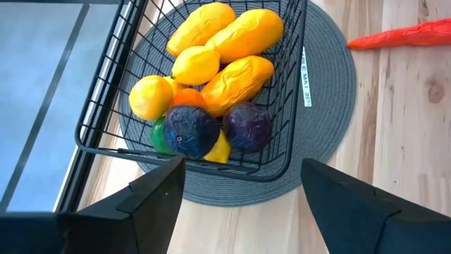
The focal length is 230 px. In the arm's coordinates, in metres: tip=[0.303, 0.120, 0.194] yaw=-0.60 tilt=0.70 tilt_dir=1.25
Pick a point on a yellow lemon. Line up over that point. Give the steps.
Yellow lemon: at (177, 87)
Going straight down, the gripper lands at: (263, 183)
Offset right in the picture: about -0.111 m
Offset up in the picture: about 0.132 m
Picture right, in the arm's axes = (cos(yaw), sin(yaw)) = (cos(-0.60), sin(-0.60)) = (0.825, -0.565)
Picture up, in the arm's axes = (-sin(yaw), cos(yaw)) = (0.565, 0.825)
Move = offset right * picture right + offset up * picture up = -0.111 * (0.825, -0.565) + 0.132 * (0.565, 0.825) = (-0.017, 0.172) m
Target = tip + move = (0.303, 0.120) + (-0.017, 0.172) = (0.286, 0.292) m
Length of the move = sqrt((-0.017)^2 + 0.172^2) = 0.173 m
Lined up already (within 0.02 m)? 0.173 >= 0.02, so no
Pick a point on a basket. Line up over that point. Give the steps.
Basket: at (106, 109)
Going straight down, the gripper lands at: (263, 183)
Offset right in the picture: about -0.264 m
Offset up in the picture: about 0.137 m
Picture right, in the arm's axes = (cos(yaw), sin(yaw)) = (cos(-0.60), sin(-0.60)) = (0.825, -0.565)
Picture up, in the arm's axes = (-sin(yaw), cos(yaw)) = (0.565, 0.825)
Move = offset right * picture right + offset up * picture up = -0.264 * (0.825, -0.565) + 0.137 * (0.565, 0.825) = (-0.140, 0.262) m
Target = tip + move = (0.303, 0.120) + (-0.140, 0.262) = (0.163, 0.382) m
Length of the move = sqrt((-0.140)^2 + 0.262^2) = 0.297 m
Lined up already (within 0.02 m)? 0.297 >= 0.02, so no
